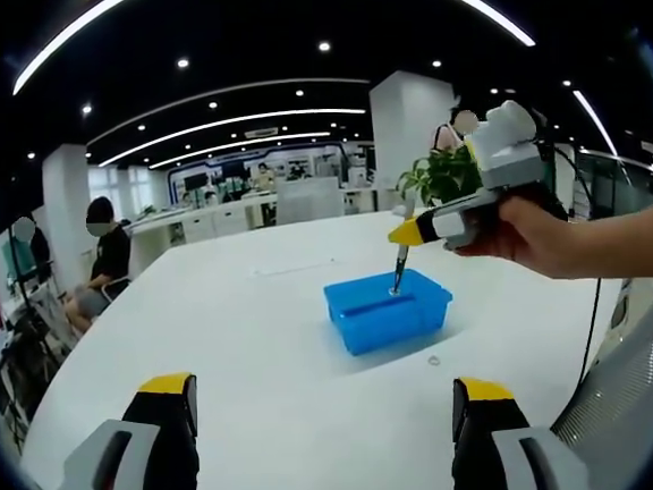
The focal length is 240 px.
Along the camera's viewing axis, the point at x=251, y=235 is 1.031 meters out.
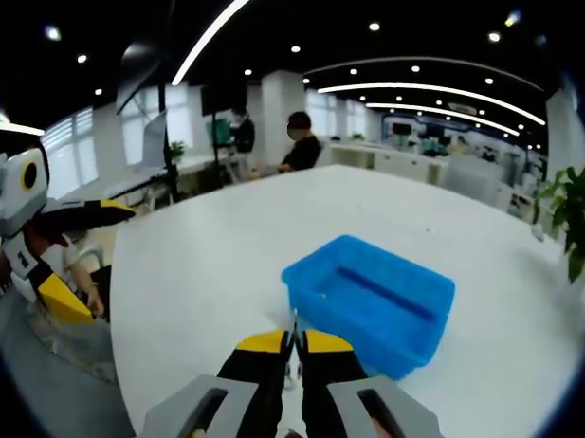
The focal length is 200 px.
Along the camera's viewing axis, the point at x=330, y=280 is 0.268 meters out.
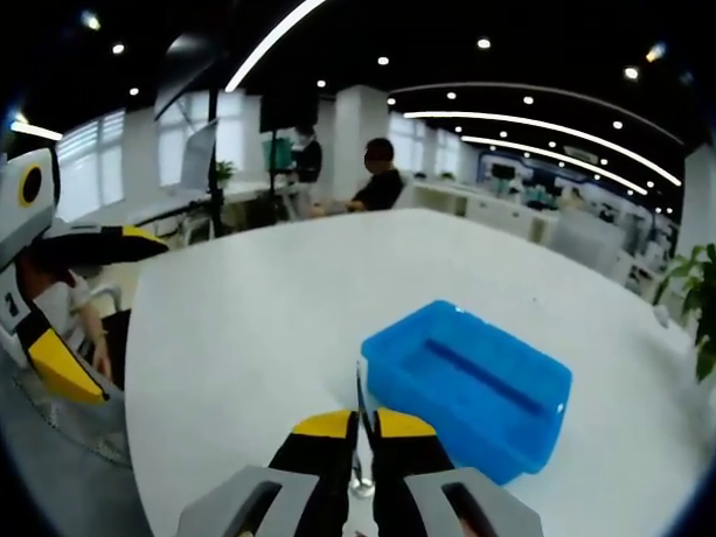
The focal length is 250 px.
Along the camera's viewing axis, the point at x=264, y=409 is 0.181 meters out.
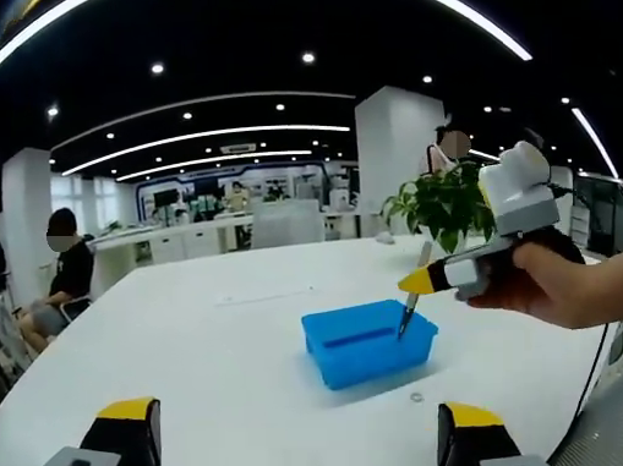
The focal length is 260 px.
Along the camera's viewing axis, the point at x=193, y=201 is 4.658 meters out.
